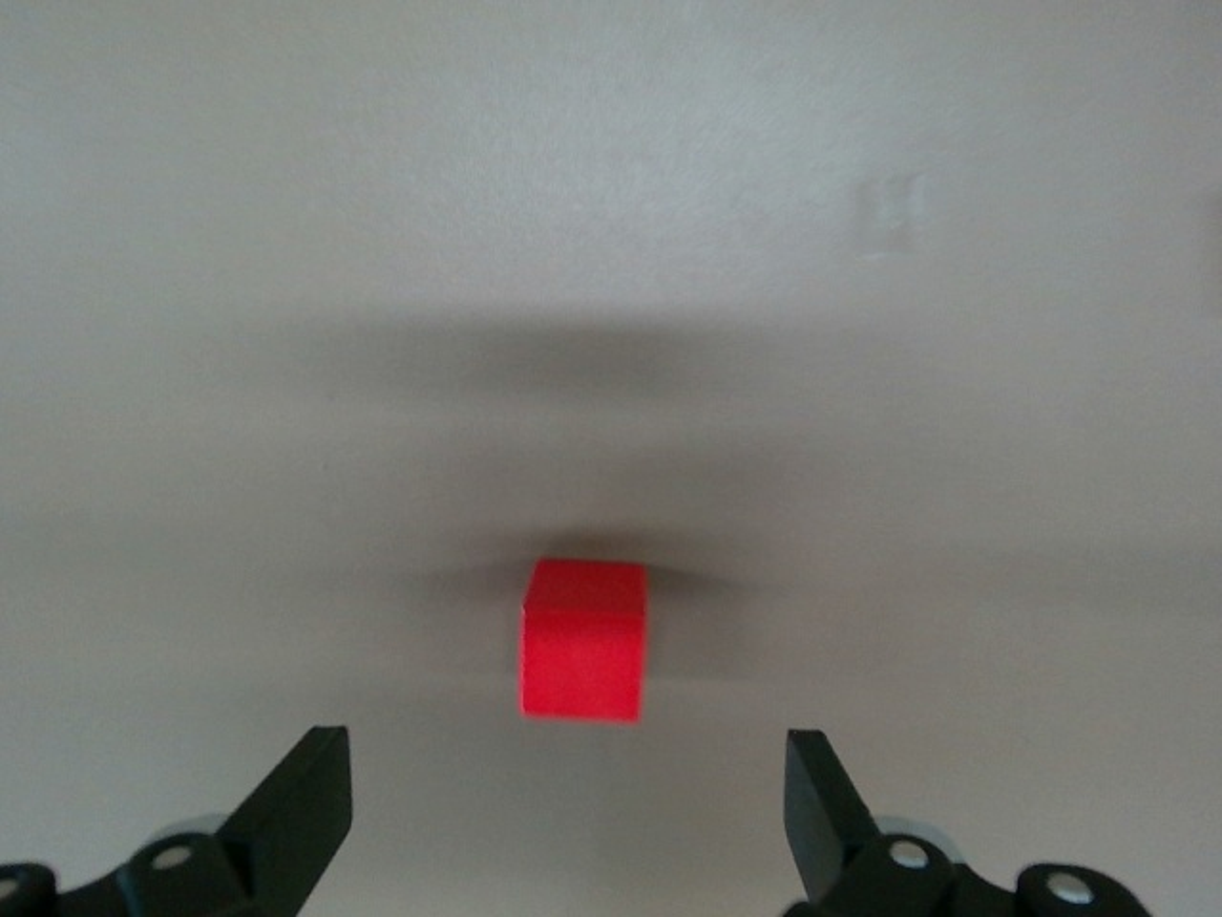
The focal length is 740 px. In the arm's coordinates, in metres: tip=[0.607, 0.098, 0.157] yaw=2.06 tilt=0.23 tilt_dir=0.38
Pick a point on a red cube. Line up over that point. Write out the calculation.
Red cube: pixel (585, 665)
Spot straight below the gripper: (601, 492)
Error right in the image ≈ -0.005 m
Error up in the image ≈ -0.052 m
Image right, in the arm's axes = (cos(yaw), sin(yaw)) = (cos(2.06), sin(2.06)) = (-0.470, 0.883)
Image up, in the arm's axes = (-sin(yaw), cos(yaw)) = (-0.883, -0.470)
Move = error right × image right + error up × image up = -0.005 × (-0.470, 0.883) + (-0.052) × (-0.883, -0.470) = (0.048, 0.020) m
Goal = tip + move = (0.607, 0.098) + (0.048, 0.020) = (0.655, 0.118) m
Distance to move = √(0.048² + 0.020²) = 0.052 m
Already lined up (within 0.02 m)? 0.052 ≥ 0.02, so no
